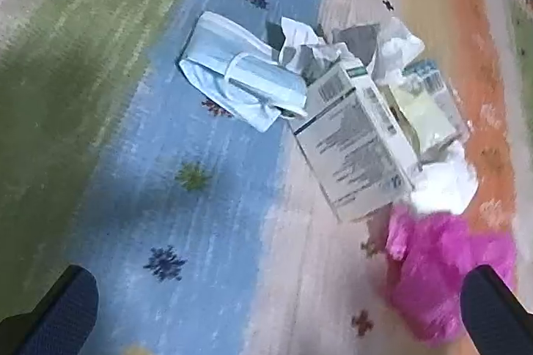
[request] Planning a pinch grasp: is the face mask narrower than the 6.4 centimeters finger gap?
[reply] no
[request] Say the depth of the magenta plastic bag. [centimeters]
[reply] ~30.1 centimeters
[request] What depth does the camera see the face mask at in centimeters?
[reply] ~29.9 centimeters
